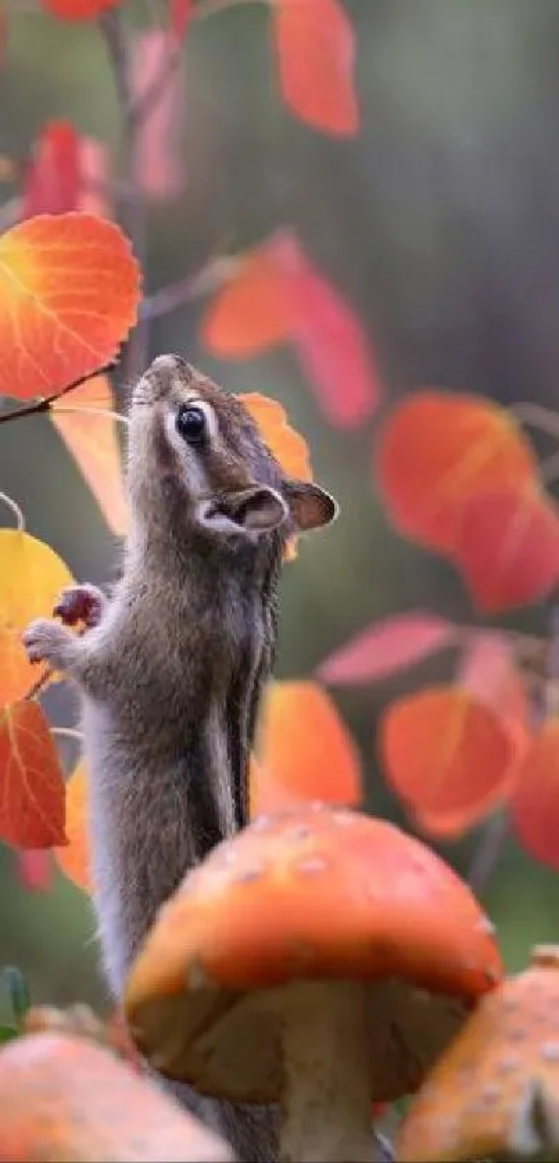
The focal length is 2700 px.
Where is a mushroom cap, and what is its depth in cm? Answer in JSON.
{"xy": [308, 936], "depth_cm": 52.9}
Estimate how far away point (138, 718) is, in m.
0.696
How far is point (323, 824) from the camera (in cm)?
55.0
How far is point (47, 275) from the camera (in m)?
0.644
